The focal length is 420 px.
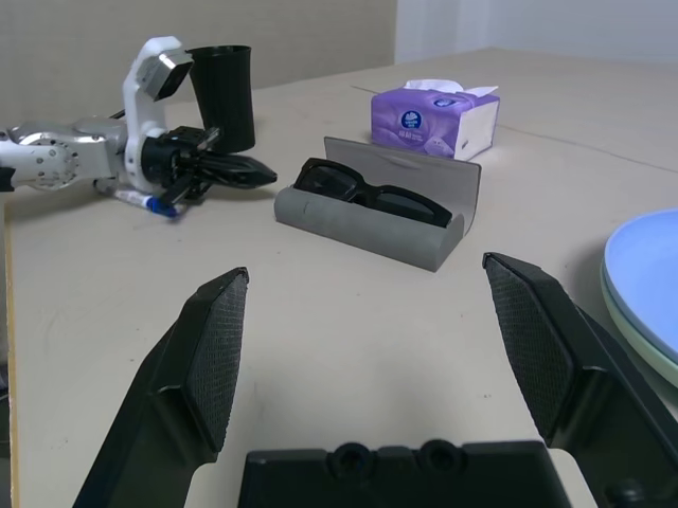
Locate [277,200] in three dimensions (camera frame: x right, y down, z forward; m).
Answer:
(-0.049, -0.047, 0.367)

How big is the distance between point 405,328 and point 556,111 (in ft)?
1.76

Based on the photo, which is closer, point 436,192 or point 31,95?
point 436,192

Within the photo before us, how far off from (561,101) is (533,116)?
110mm

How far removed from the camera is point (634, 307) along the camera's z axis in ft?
0.71

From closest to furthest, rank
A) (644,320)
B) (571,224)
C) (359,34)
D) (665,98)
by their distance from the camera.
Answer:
(644,320) < (571,224) < (665,98) < (359,34)

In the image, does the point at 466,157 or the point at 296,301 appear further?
the point at 466,157

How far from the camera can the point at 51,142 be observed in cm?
37.0

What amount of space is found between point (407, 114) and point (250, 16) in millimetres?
846

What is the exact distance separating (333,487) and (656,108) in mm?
773

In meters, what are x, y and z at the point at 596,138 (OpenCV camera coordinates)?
(0.335, -0.147, 0.521)

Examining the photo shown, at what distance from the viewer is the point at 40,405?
222 mm

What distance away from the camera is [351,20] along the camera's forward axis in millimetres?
1259

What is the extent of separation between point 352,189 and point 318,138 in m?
0.24

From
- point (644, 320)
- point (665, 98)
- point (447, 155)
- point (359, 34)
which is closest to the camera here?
point (644, 320)

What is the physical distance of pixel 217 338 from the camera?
10.0cm

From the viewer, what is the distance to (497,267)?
119 mm

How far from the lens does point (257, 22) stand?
111.9cm

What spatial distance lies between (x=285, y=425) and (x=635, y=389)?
0.17 metres

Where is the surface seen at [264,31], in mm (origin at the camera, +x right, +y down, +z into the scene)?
(-188, -614, 1138)

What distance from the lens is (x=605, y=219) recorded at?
35.7 cm

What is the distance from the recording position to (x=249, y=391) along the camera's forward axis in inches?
8.87

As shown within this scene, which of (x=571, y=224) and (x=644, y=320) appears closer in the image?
(x=644, y=320)
